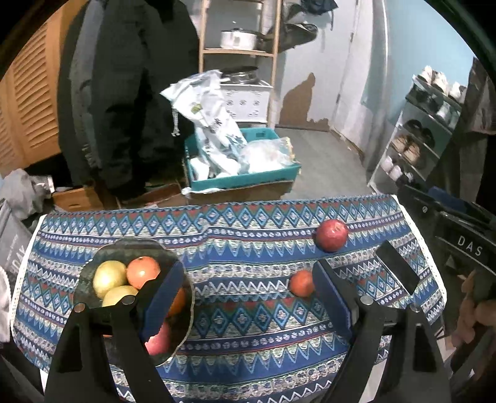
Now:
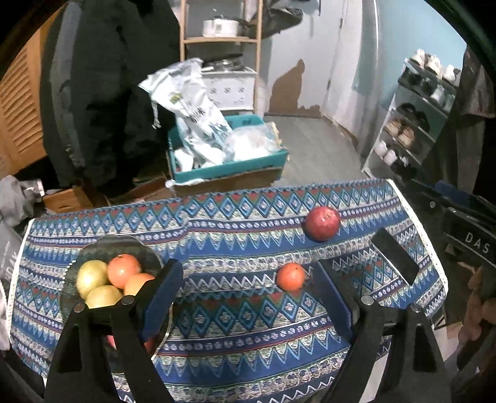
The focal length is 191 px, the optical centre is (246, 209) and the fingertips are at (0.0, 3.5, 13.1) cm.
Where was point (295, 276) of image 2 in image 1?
[306, 283]
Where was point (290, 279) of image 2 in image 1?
[302, 285]
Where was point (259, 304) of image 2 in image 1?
[273, 307]
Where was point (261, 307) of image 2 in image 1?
[274, 310]
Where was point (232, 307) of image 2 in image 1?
[249, 310]
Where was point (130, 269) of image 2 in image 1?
[151, 272]
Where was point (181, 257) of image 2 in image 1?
[200, 262]
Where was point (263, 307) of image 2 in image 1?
[277, 311]
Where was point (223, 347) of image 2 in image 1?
[239, 347]
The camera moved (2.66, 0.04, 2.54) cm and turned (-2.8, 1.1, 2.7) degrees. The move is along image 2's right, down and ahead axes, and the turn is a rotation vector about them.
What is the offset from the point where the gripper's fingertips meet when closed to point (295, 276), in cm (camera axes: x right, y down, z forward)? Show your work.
Match in image 1: (306, 283)
Lens distortion: too large to triangulate
Depth by eye ≈ 27.2 cm
Right of the camera ≈ 7.4 cm
Down from the camera ≈ 10.3 cm
From the fingertips = (right, down, depth) − fingertips = (7.4, 10.3, 27.2) − (0.0, 3.5, 13.1) = (7.4, 6.8, 14.1) cm
Between the fingers? no
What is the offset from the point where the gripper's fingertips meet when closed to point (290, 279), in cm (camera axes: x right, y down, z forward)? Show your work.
Match in image 1: (302, 285)
Lens distortion: too large to triangulate
Depth by eye ≈ 27.2 cm
Right of the camera ≈ 6.7 cm
Down from the camera ≈ 10.7 cm
From the fingertips = (right, down, depth) − fingertips = (6.7, 10.7, 27.2) − (0.0, 3.5, 13.1) = (6.7, 7.2, 14.1) cm
Between the fingers? no
